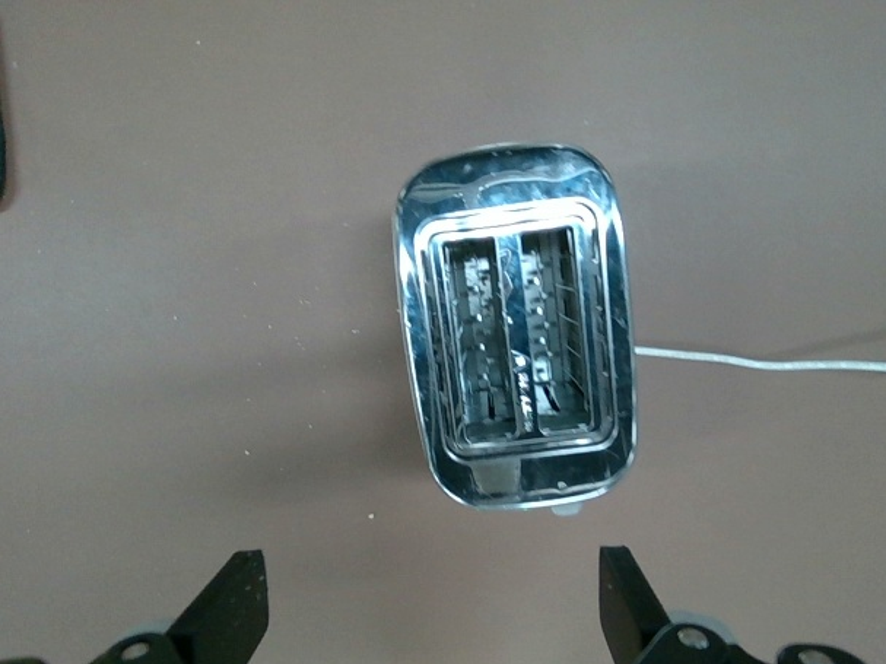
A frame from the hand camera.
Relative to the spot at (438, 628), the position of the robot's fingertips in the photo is higher.
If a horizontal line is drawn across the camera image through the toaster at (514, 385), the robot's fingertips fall below it.
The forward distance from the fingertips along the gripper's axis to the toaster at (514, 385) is 22.6 centimetres.
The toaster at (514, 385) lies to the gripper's right.
